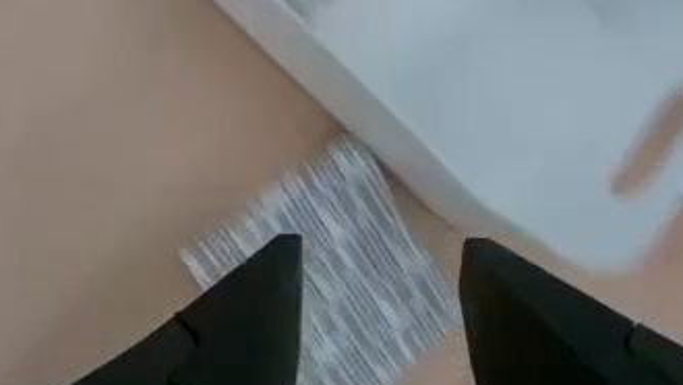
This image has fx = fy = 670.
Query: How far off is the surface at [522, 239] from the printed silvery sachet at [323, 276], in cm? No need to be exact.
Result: About 8 centimeters apart.
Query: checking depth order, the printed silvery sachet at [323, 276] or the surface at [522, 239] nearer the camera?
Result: The nearer one is the surface at [522, 239].
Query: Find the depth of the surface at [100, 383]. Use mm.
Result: The depth is 61 millimeters.
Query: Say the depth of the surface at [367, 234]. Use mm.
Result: Its depth is about 271 millimeters.
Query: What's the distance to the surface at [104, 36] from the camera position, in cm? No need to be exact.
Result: It's about 24 centimeters away.
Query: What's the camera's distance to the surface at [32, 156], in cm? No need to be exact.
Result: Depth: 23 centimeters.
